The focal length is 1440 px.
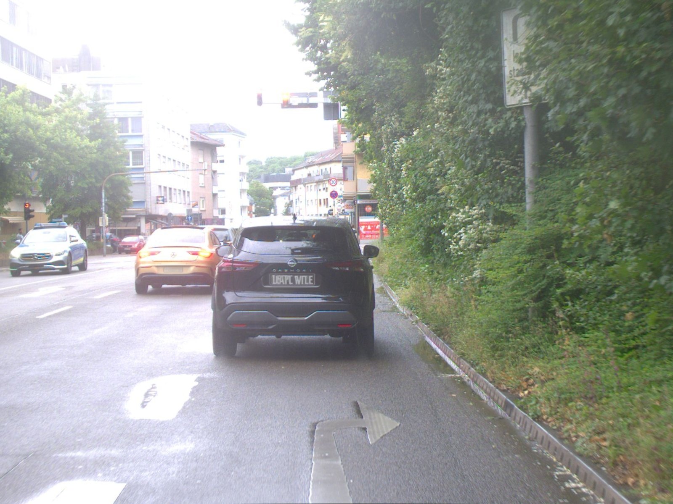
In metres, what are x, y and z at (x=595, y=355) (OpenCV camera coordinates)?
(2.06, 0.82, 11.42)

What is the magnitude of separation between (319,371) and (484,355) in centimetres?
202

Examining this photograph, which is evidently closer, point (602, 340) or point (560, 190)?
point (602, 340)

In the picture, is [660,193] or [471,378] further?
[471,378]

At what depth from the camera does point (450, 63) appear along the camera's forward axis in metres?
16.2

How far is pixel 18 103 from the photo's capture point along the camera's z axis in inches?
2482

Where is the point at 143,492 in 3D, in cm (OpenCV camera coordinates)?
(-110, 136, 821)

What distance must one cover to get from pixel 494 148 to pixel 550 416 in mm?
4332

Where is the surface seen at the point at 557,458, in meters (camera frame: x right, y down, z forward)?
(1.46, 1.36, 9.52)

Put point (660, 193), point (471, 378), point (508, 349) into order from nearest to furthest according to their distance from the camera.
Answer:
point (660, 193)
point (508, 349)
point (471, 378)

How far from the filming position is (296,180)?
49.5 ft

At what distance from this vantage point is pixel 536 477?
8.81 meters

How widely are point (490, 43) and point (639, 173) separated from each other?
443cm

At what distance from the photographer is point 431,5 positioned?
1614 centimetres

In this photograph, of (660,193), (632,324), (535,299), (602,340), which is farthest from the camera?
(535,299)

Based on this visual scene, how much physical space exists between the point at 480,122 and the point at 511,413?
3.20 metres

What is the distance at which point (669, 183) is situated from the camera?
9005 mm

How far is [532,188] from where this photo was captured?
14270mm

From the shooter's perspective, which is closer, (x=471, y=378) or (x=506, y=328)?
(x=506, y=328)

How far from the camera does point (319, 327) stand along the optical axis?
15252mm

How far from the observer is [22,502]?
7961 mm

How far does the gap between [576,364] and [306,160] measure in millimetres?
5286

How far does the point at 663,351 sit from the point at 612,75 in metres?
2.75
